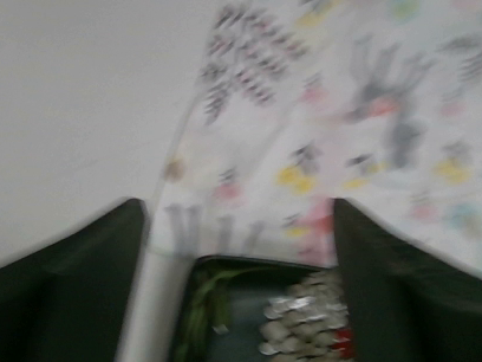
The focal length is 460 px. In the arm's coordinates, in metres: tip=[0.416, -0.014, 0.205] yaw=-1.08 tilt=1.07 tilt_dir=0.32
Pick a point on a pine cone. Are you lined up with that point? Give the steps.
Pine cone: pixel (285, 338)
Where the gripper would land, going straight down: (165, 217)
Gap right in the image ≈ 0.087 m
Gap up in the image ≈ -0.090 m
Image right, in the arm's axes = (cos(yaw), sin(yaw)) = (cos(-1.08), sin(-1.08)) = (0.471, -0.882)
Image up, in the arm's axes = (-sin(yaw), cos(yaw)) = (0.882, 0.471)
Move = gap right · image right + gap up · image up = 0.087 · (0.471, -0.882) + (-0.090) · (0.882, 0.471) = (-0.038, -0.119) m
Goal = tip + move = (0.416, -0.014) + (-0.038, -0.119) = (0.378, -0.133) m
Distance to move = √((-0.038)² + (-0.119)²) = 0.125 m
Lined up (within 0.02 m)? 0.125 ≥ 0.02, so no
